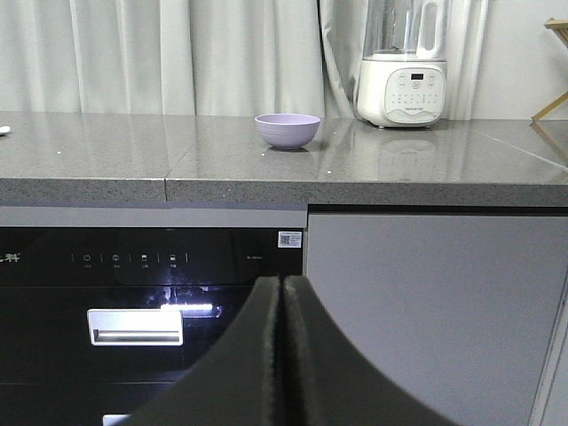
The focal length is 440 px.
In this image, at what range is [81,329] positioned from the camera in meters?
0.80

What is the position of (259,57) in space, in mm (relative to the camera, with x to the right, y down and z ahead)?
(-66, -408, 1271)

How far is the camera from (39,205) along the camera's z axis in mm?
710

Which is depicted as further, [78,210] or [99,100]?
[99,100]

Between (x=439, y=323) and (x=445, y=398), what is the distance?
17.8 centimetres

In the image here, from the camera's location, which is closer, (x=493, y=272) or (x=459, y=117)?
(x=493, y=272)

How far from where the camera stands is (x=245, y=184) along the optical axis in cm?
69.6

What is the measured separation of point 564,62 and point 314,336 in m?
1.49

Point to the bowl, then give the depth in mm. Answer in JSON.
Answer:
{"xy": [287, 130], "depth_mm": 850}

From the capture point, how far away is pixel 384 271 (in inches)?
30.24

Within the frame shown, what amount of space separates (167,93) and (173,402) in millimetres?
1296

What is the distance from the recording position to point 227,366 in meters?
0.07

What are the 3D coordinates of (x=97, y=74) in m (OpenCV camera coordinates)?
(-0.527, -0.353, 1.262)

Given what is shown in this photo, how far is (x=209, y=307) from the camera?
78.9 cm

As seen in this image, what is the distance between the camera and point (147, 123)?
115.2cm

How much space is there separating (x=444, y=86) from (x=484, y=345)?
1.993ft

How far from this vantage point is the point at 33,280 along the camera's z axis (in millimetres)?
762
